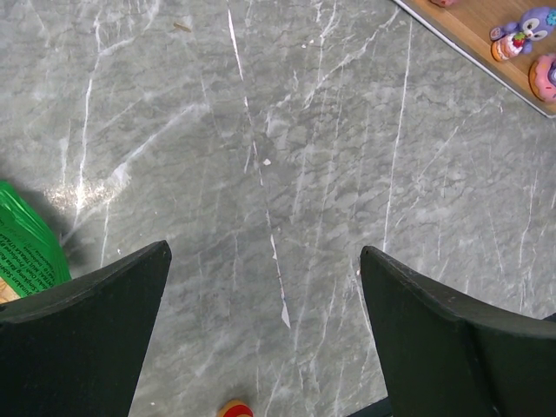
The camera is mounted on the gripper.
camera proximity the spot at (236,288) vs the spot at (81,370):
the spot at (81,370)
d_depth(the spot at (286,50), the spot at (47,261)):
0.127 meters
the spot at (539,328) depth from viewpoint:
0.060 meters
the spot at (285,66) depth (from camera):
0.318 meters
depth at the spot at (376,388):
0.342 meters
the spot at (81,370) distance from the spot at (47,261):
0.137 meters
